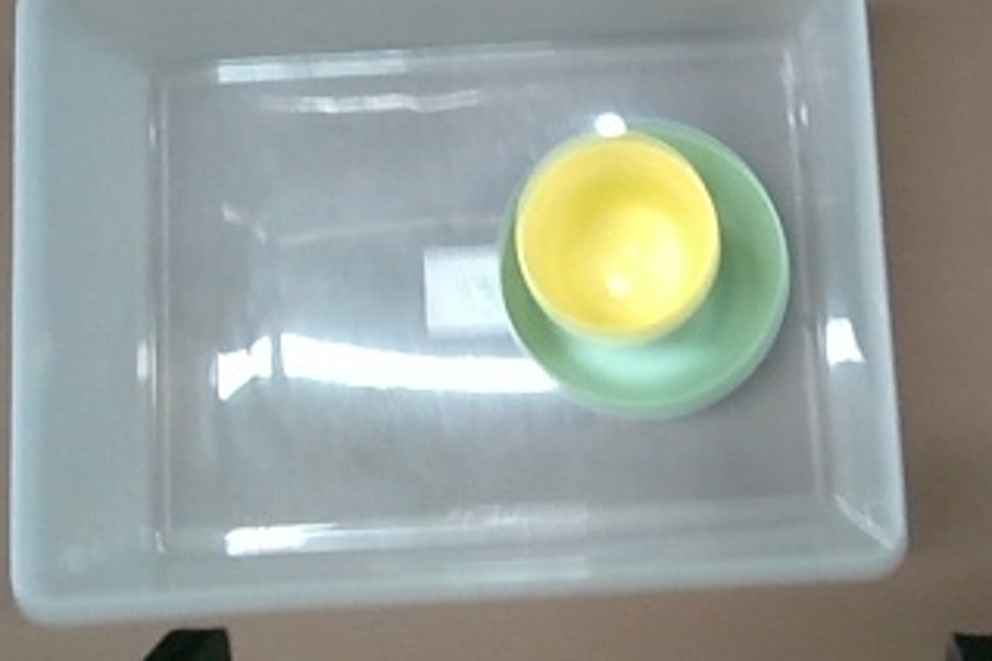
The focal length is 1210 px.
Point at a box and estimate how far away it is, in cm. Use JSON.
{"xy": [441, 565], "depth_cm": 47.6}
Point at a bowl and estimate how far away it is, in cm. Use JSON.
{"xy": [734, 335], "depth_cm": 48.7}
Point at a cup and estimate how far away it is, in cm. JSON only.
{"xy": [609, 235], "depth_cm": 44.3}
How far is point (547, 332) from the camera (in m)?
0.486
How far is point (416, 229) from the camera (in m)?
0.546
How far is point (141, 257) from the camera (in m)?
0.537
